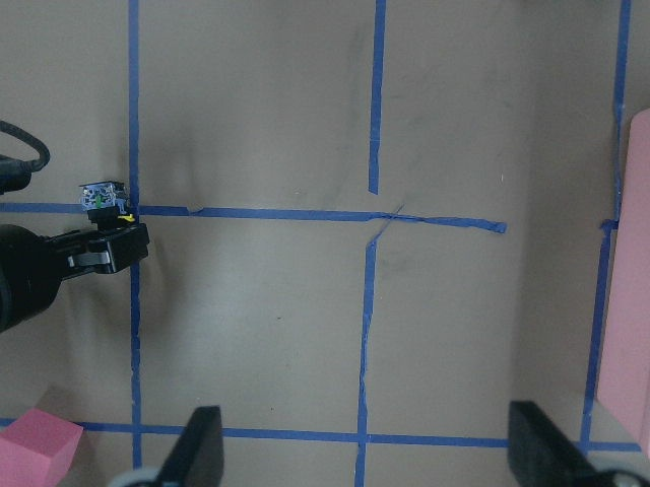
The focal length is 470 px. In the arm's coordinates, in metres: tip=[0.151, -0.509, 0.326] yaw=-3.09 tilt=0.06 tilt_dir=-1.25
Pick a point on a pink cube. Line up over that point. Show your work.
Pink cube: pixel (39, 443)
Spot straight below the gripper: (346, 285)
Gap right in the image ≈ -0.309 m
Gap up in the image ≈ -0.149 m
Image right, in the arm's axes = (cos(yaw), sin(yaw)) = (cos(-3.09), sin(-3.09)) = (-0.999, -0.052)
Image up, in the arm's axes = (-sin(yaw), cos(yaw)) = (0.052, -0.999)
Move = gap right × image right + gap up × image up = -0.309 × (-0.999, -0.052) + (-0.149) × (0.052, -0.999) = (0.301, 0.165) m
Goal = tip + move = (0.151, -0.509) + (0.301, 0.165) = (0.452, -0.344) m
Distance to move = √(0.301² + 0.165²) = 0.343 m
Lined up before the move (within 0.02 m)? 0.343 ≥ 0.02, so no
